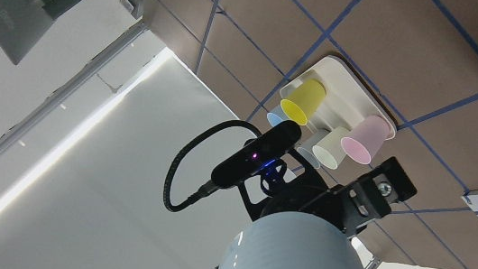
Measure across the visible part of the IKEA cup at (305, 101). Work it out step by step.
Physical size: about 6.6 cm
Opposite edges: (292, 91), (316, 109)
Size in the image = sqrt((316 - 292)^2 + (109 - 91)^2) = 30 px
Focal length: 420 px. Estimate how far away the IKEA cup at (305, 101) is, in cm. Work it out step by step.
Depth = focal length * physical size / size in the image = 420 * 6.6 / 30 = 92.4 cm
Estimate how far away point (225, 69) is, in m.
1.236
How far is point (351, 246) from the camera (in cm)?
19.9
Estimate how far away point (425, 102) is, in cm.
74.8
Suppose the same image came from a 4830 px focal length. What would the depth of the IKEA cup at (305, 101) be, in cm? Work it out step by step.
Depth = focal length * physical size / size in the image = 4830 * 6.6 / 30 = 1062.6 cm
